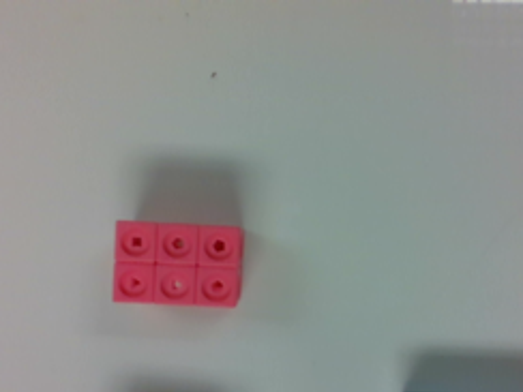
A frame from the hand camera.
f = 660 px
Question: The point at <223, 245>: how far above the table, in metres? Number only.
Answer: 0.029

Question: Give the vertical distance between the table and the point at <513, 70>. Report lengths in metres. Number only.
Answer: 0.000

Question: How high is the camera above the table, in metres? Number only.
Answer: 0.344

